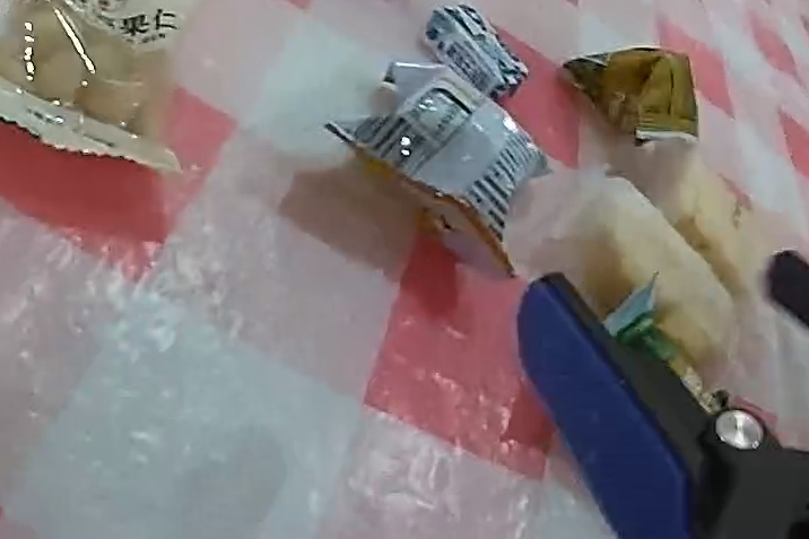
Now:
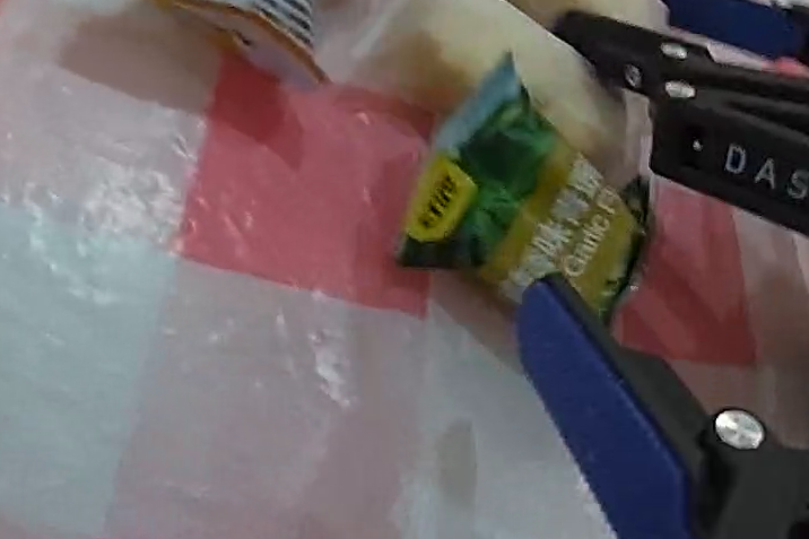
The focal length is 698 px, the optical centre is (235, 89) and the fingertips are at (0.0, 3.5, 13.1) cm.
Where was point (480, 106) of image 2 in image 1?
[627, 314]
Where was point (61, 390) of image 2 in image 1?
[254, 504]
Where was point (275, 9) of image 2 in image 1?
[480, 205]
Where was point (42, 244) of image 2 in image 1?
[249, 373]
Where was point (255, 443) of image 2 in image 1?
out of view
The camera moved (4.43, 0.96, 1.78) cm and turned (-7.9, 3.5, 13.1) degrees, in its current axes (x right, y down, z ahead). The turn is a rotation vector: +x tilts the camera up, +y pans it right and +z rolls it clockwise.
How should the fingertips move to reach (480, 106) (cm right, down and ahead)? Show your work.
In image 1: (627, 314)
Lens distortion: too large to triangulate
Depth ≈ 14.5 cm
Right of the camera ≈ 5.3 cm
Down from the camera ≈ 0.4 cm
Offset = (right, down, depth) − fingertips = (5.3, 0.4, 14.5) − (0.0, 3.5, 13.1) = (5.3, -3.1, 1.4) cm
Between the fingers? no
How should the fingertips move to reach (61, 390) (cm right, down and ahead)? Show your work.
In image 1: (254, 504)
Lens distortion: too large to triangulate
Depth ≈ 11.3 cm
Right of the camera ≈ -3.1 cm
Down from the camera ≈ 5.3 cm
Offset = (right, down, depth) − fingertips = (-3.1, 5.3, 11.3) − (0.0, 3.5, 13.1) = (-3.1, 1.8, -1.8) cm
Between the fingers? maybe
